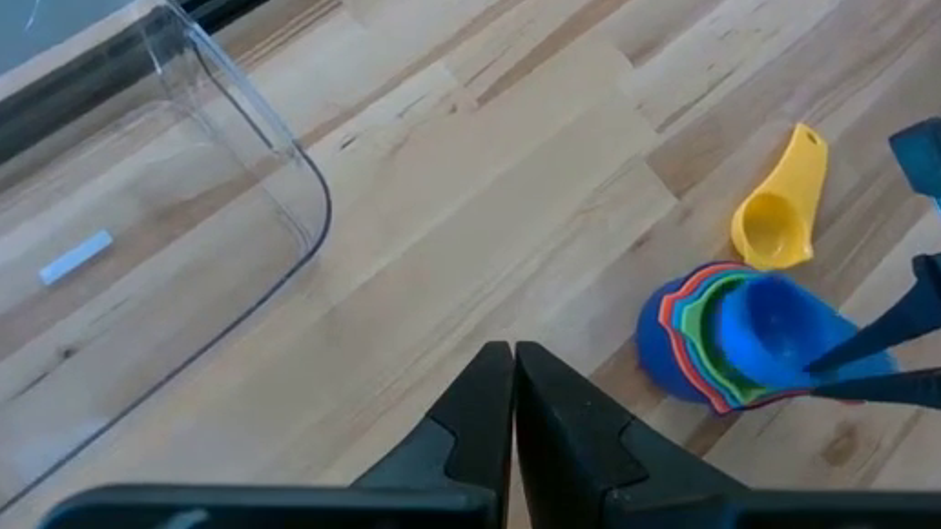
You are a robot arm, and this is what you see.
approach-axis distance from the jaw tips to the yellow cup seen at (774, 217): 29.8 cm
L/R offset from the fingertips to the yellow cup seen at (774, 217): Right by 20.3 cm
